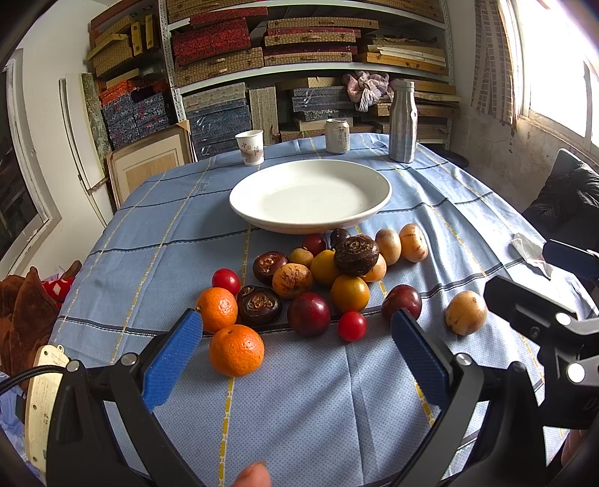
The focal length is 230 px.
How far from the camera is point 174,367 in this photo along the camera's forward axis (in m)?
0.07

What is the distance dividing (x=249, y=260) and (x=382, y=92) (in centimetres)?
141.9

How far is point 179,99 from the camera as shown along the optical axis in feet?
3.50

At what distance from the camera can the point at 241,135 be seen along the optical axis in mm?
550

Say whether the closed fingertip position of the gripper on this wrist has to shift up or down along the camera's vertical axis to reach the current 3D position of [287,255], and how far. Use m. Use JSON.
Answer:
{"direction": "up", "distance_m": 0.024}

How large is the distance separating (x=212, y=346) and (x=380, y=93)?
1528mm

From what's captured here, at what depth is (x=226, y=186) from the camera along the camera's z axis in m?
0.48

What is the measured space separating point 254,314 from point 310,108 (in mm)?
1382

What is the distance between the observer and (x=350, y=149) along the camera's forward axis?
60.6 cm

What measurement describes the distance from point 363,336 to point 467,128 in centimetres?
181.9

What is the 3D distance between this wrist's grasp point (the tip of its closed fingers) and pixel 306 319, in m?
0.07

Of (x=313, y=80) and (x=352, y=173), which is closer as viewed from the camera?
(x=352, y=173)

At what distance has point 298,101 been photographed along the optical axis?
1.21 meters

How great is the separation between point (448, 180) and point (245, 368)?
523 mm

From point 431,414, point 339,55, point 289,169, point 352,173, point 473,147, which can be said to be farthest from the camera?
point 473,147

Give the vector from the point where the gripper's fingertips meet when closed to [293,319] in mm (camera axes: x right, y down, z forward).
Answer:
(-2, 29, 65)

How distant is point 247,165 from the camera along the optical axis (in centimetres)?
57.4

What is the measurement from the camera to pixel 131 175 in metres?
1.17

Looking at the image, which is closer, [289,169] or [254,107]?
[289,169]

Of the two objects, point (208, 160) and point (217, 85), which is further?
point (217, 85)

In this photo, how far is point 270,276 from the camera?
247 millimetres

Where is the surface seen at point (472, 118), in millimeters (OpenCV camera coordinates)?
(1254, -910, 1077)

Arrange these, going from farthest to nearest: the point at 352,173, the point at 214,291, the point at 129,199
1. the point at 129,199
2. the point at 352,173
3. the point at 214,291

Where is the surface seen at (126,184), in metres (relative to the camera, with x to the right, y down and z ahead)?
(-1.119, -0.415, 1.180)

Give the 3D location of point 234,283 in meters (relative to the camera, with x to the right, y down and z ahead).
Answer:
(-0.066, 0.039, 0.240)

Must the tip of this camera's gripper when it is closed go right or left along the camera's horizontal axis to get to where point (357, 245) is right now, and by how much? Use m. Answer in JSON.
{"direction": "right", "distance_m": 0.057}

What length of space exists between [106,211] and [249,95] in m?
1.22
